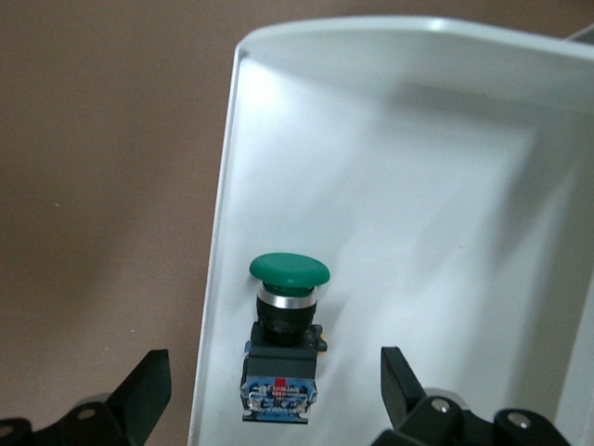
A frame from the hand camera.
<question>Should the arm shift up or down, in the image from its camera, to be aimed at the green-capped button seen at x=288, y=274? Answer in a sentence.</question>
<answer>In the gripper's camera frame, the direction toward the green-capped button seen at x=288, y=274 is up.</answer>
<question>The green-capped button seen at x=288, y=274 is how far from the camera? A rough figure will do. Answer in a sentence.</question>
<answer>Looking through the camera, the green-capped button seen at x=288, y=274 is about 6 inches away.</answer>
